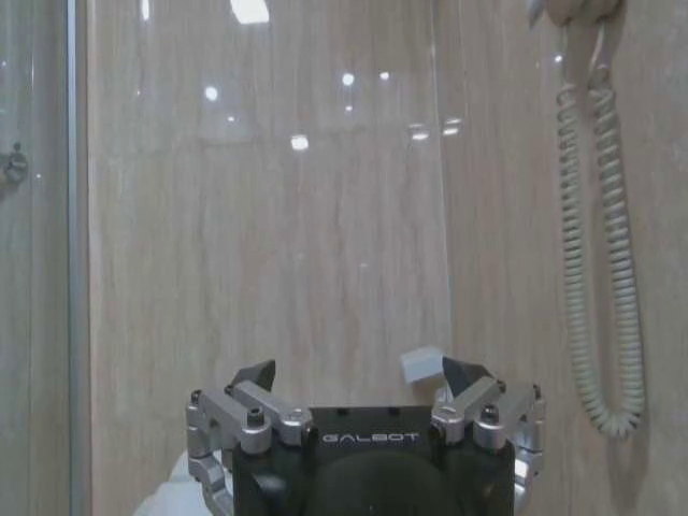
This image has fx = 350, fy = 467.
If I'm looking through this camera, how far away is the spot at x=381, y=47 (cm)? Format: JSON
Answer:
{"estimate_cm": 101.9}
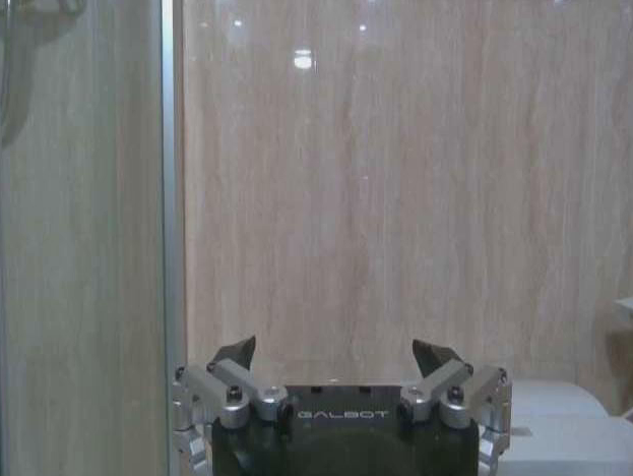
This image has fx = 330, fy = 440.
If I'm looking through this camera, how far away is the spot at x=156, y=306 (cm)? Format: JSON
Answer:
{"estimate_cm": 66.3}
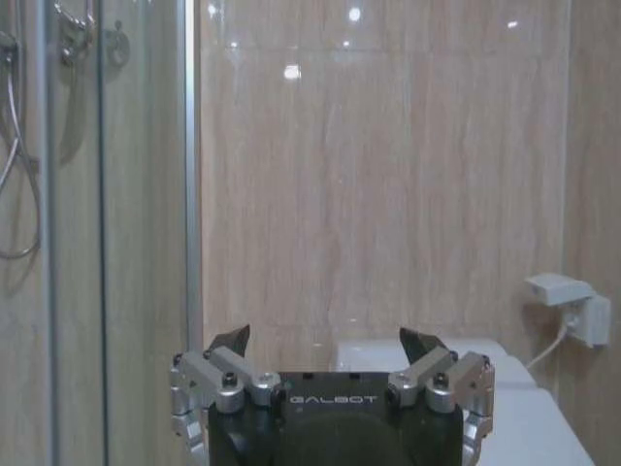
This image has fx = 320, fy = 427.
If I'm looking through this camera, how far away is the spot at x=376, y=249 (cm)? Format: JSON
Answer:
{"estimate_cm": 88.2}
